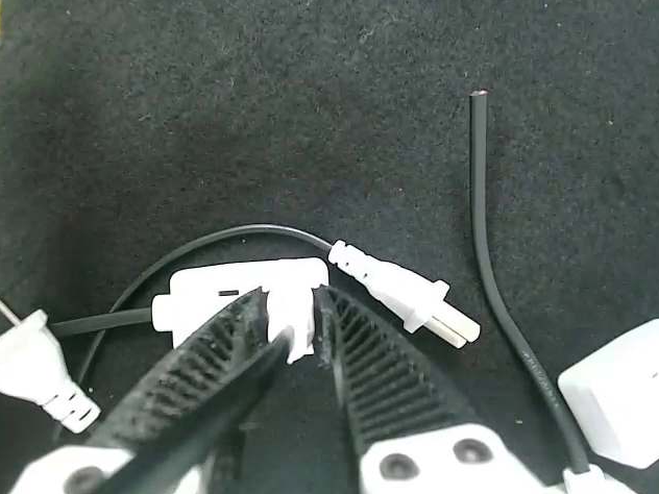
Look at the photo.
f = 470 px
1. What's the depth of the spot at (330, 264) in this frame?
~16.1 cm
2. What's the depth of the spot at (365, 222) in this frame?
~16.3 cm
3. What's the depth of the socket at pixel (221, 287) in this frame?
~14.7 cm
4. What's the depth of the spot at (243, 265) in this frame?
~14.8 cm
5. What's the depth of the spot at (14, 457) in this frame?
~15.6 cm
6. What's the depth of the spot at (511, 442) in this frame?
~16.3 cm
